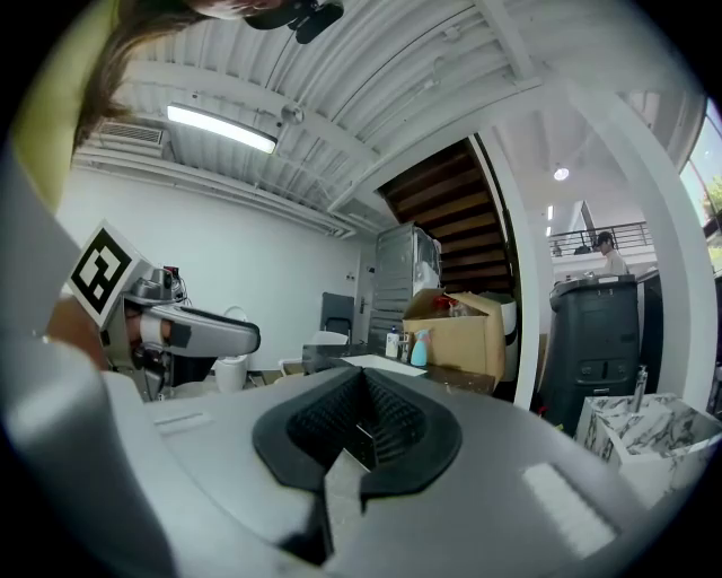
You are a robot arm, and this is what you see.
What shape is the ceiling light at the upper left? It is a long, narrow rectangular bar.
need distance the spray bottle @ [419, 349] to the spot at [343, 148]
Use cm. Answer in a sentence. Measured point to point, the spray bottle @ [419, 349] and the spot at [343, 148] are 191 centimeters apart.
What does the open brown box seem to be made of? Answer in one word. Cardboard
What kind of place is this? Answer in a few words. An indoor workspace with white walls
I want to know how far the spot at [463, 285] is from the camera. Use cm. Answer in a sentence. The camera's distance to the spot at [463, 285] comes out to 256 centimeters.
